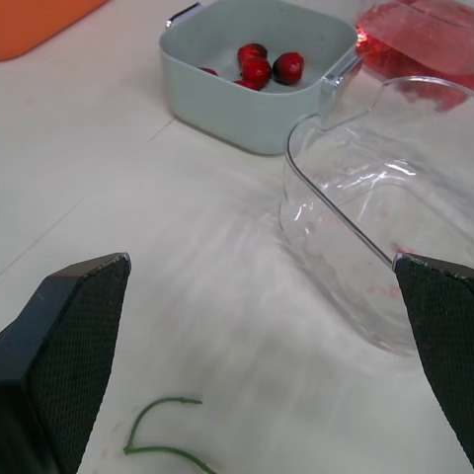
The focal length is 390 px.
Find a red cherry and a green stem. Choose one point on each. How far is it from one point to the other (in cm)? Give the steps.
Red cherry: pixel (288, 66), depth ≈ 37.2 cm
Green stem: pixel (128, 449), depth ≈ 19.1 cm
Difference across the image ≈ 28.9 cm
Depth difference = 37.2 − 19.1 = 18.1 cm
Distance = √(difference across the image² + depth difference²) = √(28.9² + 18.1²) = 34.1 cm
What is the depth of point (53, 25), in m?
0.442
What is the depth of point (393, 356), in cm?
22.3
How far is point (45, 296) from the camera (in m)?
0.070
